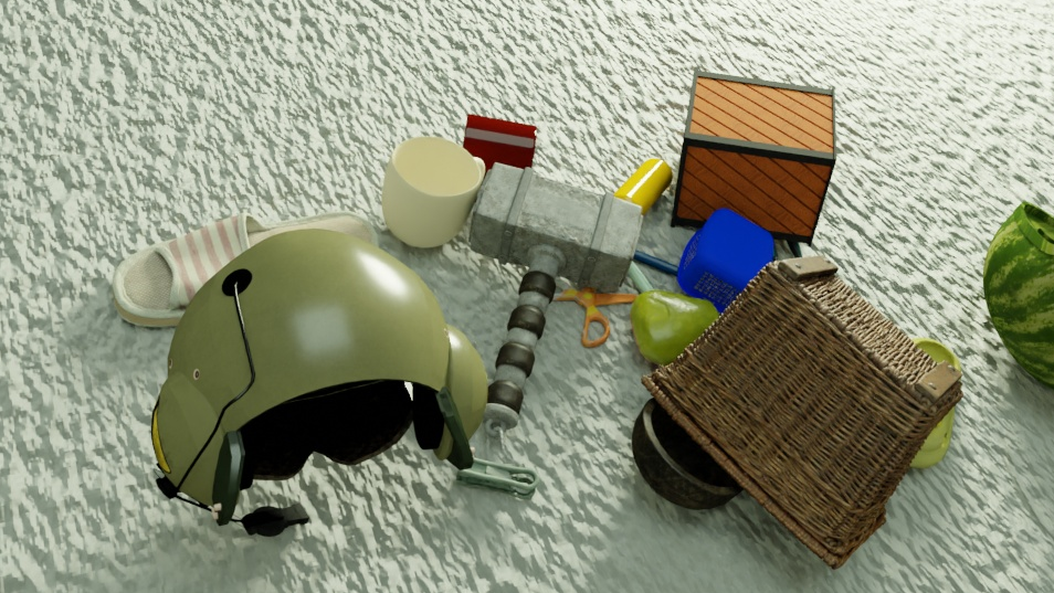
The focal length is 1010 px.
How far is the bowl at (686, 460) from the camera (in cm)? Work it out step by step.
Endpoints: (637, 416), (726, 503)
Real span ≈ 11.9 cm
Span in pixels = sqrt((726 - 637)^2 + (503 - 416)^2) = 124 px
Depth = focal length * real span / span in pixels = 1010 * 11.9 / 124 = 96.9 cm
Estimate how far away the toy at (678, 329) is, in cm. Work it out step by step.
Endpoints: (630, 316), (718, 316)
Real span ≈ 9.5 cm
Span in pixels = 718 - 630 = 88 px
Depth = focal length * real span / span in pixels = 1010 * 9.5 / 88 = 109.0 cm
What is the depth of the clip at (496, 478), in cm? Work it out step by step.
Endpoints: (457, 471), (535, 491)
Real span ≈ 7.4 cm
Span in pixels = sqrt((535 - 457)^2 + (491 - 471)^2) = 81 px
Depth = focal length * real span / span in pixels = 1010 * 7.4 / 81 = 92.3 cm
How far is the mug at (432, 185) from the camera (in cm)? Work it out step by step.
Endpoints: (432, 137), (432, 247)
Real span ≈ 12.1 cm
Span in pixels = 247 - 137 = 110 px
Depth = focal length * real span / span in pixels = 1010 * 12.1 / 110 = 111.1 cm
